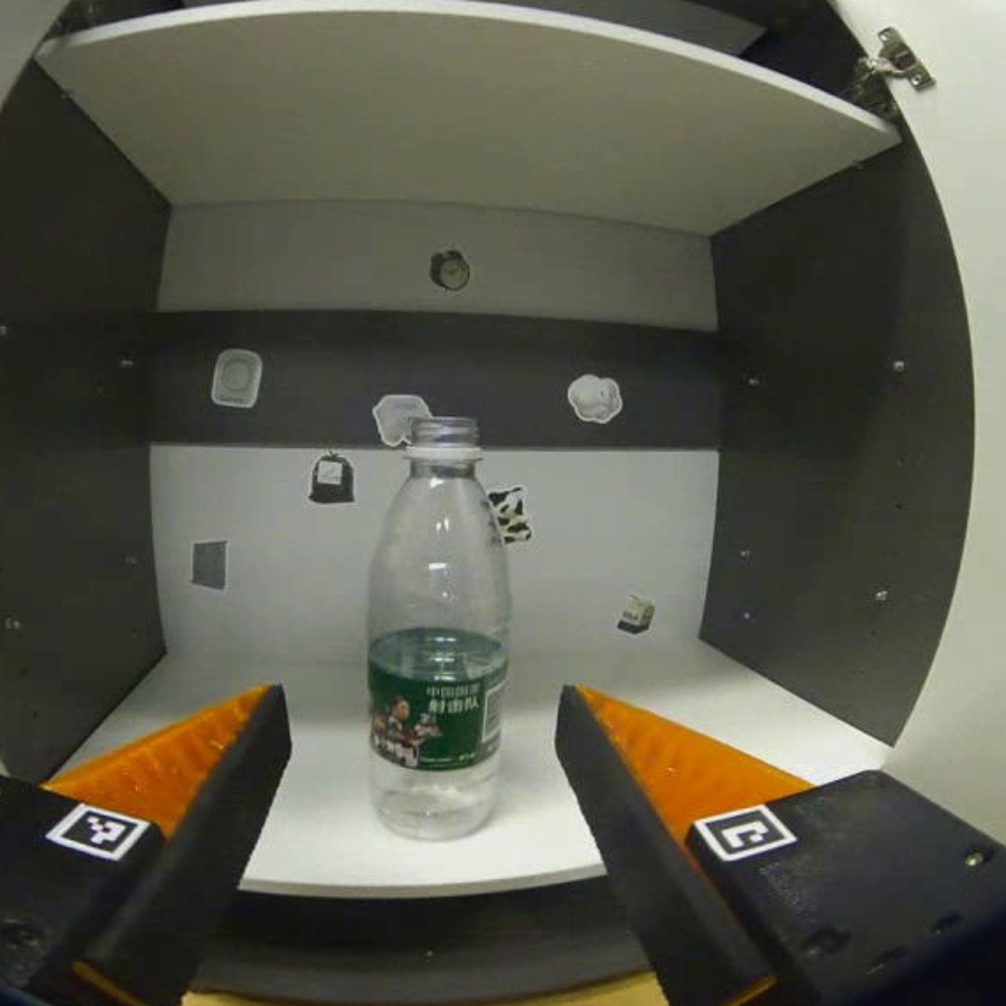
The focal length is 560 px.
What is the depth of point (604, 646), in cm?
45.6
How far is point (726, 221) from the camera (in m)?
0.413
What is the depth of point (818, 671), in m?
0.295
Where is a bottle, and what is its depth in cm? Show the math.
Location: (440, 556)
Edges: (369, 625), (506, 631)
Size in pixels = √((506 - 369)² + (631 - 625)²) = 137 px
Actual size ≈ 5.5 cm
Depth = focal length × actual size / size in pixels = 560 × 5.5 / 137 = 22.5 cm
